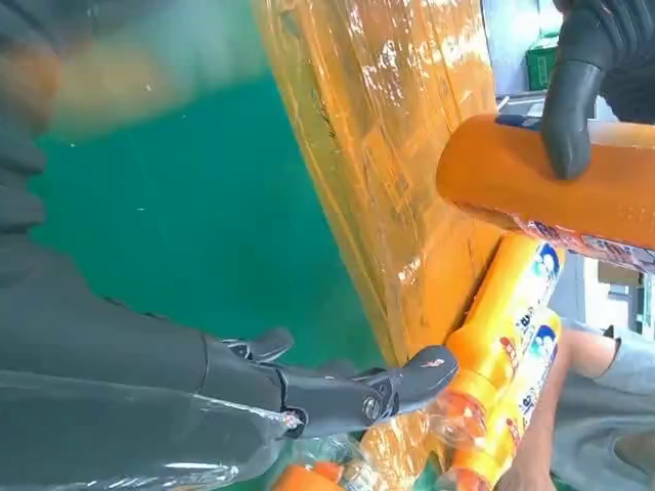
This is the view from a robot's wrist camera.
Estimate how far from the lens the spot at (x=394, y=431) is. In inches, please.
Its depth is about 15.8 inches.

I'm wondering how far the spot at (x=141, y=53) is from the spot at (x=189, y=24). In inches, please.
roughly 1.2 inches

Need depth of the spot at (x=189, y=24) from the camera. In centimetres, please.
That's 22.1 centimetres.

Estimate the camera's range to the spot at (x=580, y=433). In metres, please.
0.797 metres from the camera.

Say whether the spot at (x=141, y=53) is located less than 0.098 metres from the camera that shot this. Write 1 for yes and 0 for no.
0

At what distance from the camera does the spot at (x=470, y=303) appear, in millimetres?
Around 535 millimetres.

